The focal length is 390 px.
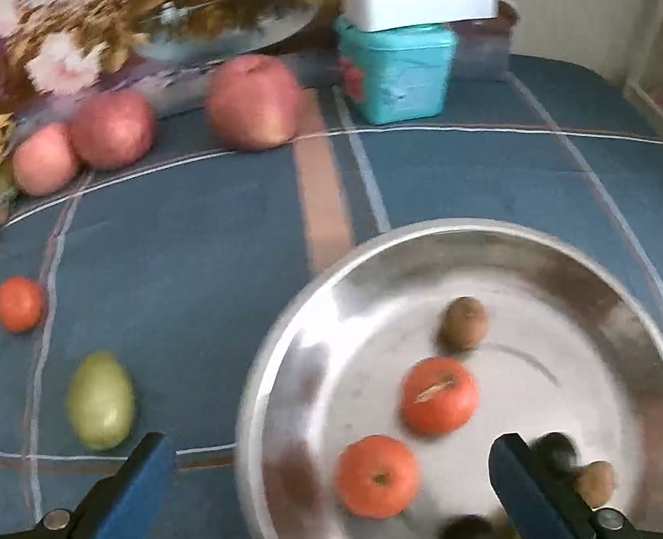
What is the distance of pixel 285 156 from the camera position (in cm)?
27.9

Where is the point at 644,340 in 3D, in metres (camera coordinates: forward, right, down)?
(0.163, 0.174, 0.031)

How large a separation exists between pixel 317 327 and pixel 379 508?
0.284 feet

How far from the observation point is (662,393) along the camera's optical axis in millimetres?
147

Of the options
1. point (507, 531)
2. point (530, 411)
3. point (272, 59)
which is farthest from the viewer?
point (272, 59)

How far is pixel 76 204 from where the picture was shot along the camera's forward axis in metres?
0.274

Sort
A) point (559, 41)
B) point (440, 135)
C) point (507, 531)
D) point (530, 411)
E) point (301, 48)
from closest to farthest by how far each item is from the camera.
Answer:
point (507, 531) < point (530, 411) < point (440, 135) < point (301, 48) < point (559, 41)

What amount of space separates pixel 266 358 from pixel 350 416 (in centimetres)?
5.1

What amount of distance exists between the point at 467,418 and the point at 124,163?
31.1cm

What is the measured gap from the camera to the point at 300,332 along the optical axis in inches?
6.90

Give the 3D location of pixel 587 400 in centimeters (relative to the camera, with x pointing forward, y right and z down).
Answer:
(17.3, 14.2, 6.7)

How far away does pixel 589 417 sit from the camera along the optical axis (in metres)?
0.167

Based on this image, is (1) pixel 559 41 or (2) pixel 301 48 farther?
(1) pixel 559 41

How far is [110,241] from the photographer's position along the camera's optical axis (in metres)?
0.247

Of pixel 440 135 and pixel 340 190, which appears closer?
pixel 340 190

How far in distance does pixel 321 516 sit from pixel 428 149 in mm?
253

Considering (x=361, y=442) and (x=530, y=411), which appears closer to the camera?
(x=361, y=442)

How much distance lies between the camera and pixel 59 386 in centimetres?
18.9

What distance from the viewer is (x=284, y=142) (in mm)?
285

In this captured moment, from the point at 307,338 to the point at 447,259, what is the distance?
0.087 m

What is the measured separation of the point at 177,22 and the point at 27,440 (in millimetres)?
340

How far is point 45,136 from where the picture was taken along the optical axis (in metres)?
0.262

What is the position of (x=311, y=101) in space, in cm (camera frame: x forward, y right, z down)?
(33.0, -1.7, -15.3)
